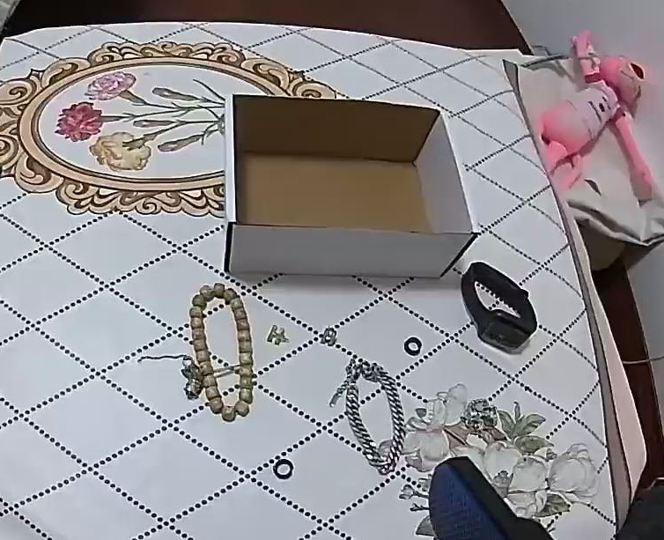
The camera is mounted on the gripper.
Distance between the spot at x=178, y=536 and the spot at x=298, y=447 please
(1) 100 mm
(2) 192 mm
1
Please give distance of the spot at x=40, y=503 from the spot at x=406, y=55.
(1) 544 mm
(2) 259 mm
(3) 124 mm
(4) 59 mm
1
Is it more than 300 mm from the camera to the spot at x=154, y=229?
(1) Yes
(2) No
1
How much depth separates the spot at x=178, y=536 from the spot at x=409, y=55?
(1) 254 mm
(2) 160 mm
1
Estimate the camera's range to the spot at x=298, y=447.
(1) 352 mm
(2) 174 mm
1
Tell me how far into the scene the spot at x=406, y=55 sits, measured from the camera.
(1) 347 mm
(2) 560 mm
2
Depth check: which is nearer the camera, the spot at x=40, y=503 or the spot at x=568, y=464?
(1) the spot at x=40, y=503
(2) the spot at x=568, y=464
1
